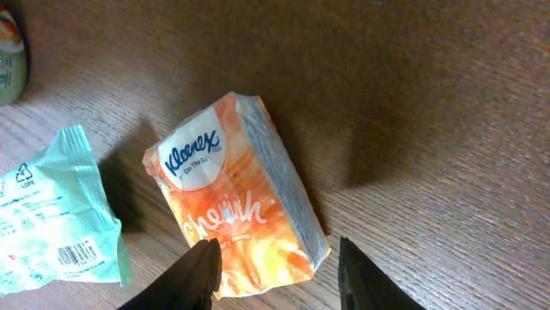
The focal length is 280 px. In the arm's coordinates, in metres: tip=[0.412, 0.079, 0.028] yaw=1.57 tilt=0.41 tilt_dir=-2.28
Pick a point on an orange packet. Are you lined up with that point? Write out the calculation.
Orange packet: pixel (220, 167)
Where the gripper would land: (276, 248)
Gap right in the picture ~ -0.021 m
Gap up in the picture ~ 0.028 m
Picture right, in the arm's axes = (cos(yaw), sin(yaw)) = (cos(1.57), sin(1.57)) = (0.001, 1.000)
Picture up, in the arm's axes = (-sin(yaw), cos(yaw)) = (-1.000, 0.001)
Move = gap right * picture right + gap up * picture up = -0.021 * (0.001, 1.000) + 0.028 * (-1.000, 0.001) = (-0.028, -0.021) m
Goal = tip + move = (0.412, 0.079) + (-0.028, -0.021) = (0.384, 0.058) m
Length of the move = sqrt((-0.028)**2 + (-0.021)**2) = 0.035 m
Lined up (within 0.02 m)? 0.035 >= 0.02, so no
